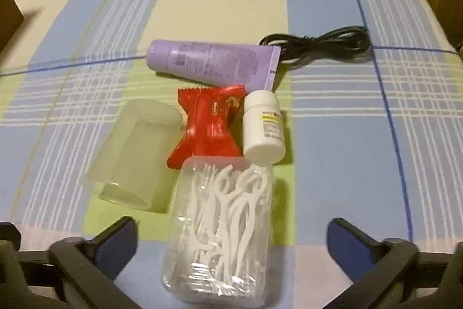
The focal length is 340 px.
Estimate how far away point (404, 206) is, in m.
0.20
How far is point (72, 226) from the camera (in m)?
0.22
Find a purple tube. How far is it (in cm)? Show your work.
Position in the image: (218, 64)
Edges: (146, 63), (276, 70)
Apparent size = √((276 − 146)² + (70 − 63)²) = 130 px
True size ≈ 11.0 cm
Depth = focal length × true size ÷ apparent size = 340 × 11.0 ÷ 130 = 28.8 cm
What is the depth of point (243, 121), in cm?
23.1
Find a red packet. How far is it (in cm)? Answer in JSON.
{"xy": [211, 110], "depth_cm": 22.8}
